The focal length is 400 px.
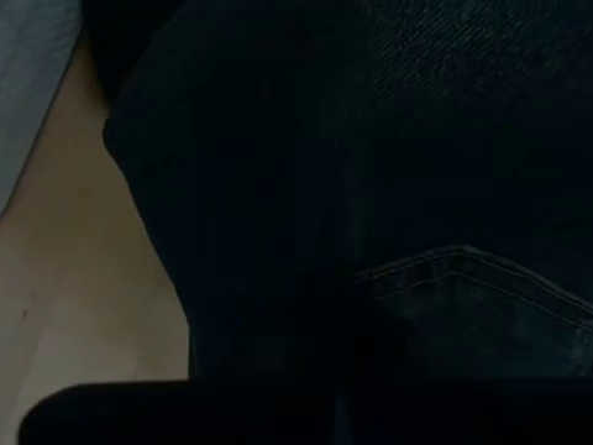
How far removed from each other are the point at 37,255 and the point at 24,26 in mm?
98

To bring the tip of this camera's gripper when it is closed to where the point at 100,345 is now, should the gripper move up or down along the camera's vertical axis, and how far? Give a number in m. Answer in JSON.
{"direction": "down", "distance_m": 0.038}

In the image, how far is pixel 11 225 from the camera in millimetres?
184

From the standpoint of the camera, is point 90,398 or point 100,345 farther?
point 100,345

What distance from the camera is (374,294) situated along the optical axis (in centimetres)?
10.2

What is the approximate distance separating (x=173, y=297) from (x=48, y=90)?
0.374ft

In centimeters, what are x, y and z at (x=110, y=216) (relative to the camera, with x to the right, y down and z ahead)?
(-9.2, -0.3, 19.7)

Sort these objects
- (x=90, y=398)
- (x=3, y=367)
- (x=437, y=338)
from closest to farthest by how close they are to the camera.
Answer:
(x=90, y=398)
(x=437, y=338)
(x=3, y=367)

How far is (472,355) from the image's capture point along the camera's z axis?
10.9 centimetres

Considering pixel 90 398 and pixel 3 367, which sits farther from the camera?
pixel 3 367

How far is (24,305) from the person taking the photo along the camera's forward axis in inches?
7.12

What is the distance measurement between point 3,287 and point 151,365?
75 mm

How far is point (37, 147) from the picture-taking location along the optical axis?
0.192 metres

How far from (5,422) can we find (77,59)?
0.172 m

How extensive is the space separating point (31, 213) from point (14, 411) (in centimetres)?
8.8

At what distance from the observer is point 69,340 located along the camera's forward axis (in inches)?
7.24

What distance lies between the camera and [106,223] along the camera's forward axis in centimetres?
19.6

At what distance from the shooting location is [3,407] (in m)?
0.173

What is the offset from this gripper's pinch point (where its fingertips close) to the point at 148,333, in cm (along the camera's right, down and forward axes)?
(-8.2, 3.4, 8.5)

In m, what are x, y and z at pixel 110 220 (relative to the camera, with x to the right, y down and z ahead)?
(-0.092, -0.001, 0.197)

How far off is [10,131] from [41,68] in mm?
31

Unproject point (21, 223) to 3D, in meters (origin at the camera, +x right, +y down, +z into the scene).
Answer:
(-0.129, 0.000, 0.186)

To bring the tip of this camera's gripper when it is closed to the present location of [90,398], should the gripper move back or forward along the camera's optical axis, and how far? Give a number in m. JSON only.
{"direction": "back", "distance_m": 0.074}

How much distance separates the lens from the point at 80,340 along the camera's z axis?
0.185 metres

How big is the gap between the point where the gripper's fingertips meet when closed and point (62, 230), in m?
0.148

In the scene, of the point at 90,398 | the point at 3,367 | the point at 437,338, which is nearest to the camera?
the point at 90,398
